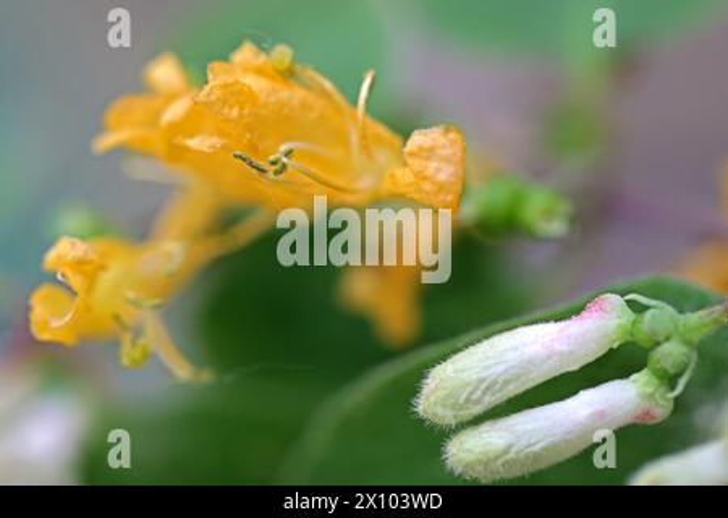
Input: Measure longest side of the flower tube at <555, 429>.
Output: 0.5 in
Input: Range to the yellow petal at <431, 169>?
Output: 4.3 in
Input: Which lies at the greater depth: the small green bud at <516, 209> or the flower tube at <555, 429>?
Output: the small green bud
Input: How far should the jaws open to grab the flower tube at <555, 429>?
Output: 0.1 in
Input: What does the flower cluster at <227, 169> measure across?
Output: 0.9 in
